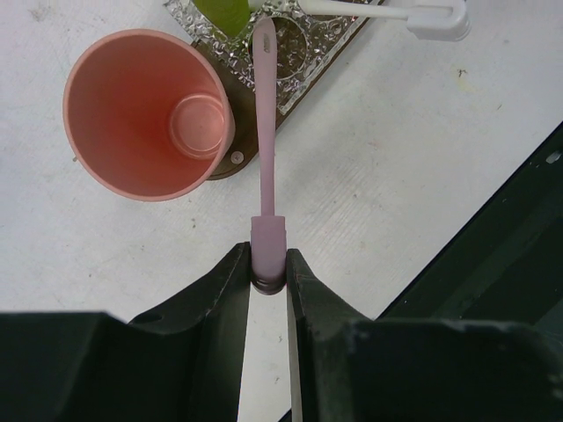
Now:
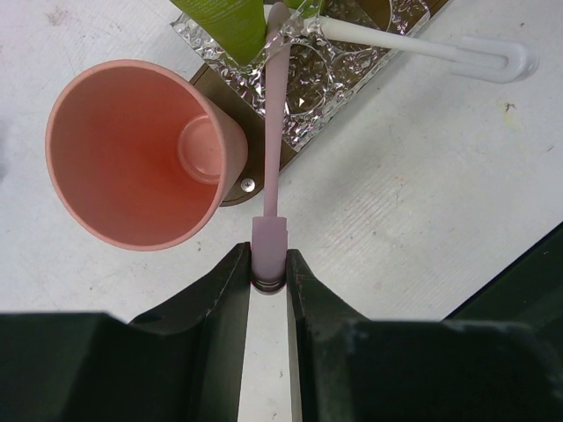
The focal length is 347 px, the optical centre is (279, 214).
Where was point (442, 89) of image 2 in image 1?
[403, 60]
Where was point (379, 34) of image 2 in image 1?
[347, 5]
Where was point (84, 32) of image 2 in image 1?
[69, 26]
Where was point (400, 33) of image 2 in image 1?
[365, 3]
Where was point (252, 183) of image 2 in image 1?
[241, 156]
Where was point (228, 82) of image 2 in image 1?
[219, 54]
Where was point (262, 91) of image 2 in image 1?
[250, 60]
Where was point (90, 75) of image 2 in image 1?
[102, 45]
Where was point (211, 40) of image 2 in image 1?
[202, 16]
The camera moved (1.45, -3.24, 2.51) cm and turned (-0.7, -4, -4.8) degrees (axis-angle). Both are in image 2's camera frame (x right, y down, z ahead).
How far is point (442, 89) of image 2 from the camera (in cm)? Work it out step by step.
Same point in image 1: (403, 60)
Lens distortion: small
With the camera's turn undone = (403, 60) rotated by (0.7, 4, 4.8) degrees = (445, 63)
Disparity in y = 63 - 89 = -26 px
Pixels from centre = 63 - 214 = -151 px
Depth = (focal length * move down - pixels from centre * move ahead) / disparity = (347 * (-3.24) - (-151) * 2.51) / (-26) = (-1124.28 - (-379.01)) / (-26) = -745.27 / (-26) = 28.7 cm
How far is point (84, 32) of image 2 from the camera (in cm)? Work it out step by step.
Same point in image 1: (69, 26)
Lens distortion: small
With the camera's turn undone = (69, 26) rotated by (0.7, 4, 4.8) degrees = (115, 12)
Disparity in x = 115 - 84 = 31 px
Pixels from centre = 115 - 279 = -164 px
Depth = (focal length * move right - pixels from centre * move ahead) / disparity = (347 * 1.45 - (-164) * 2.51) / 31 = (503.15 - (-411.64)) / 31 = 914.79 / 31 = 29.5 cm
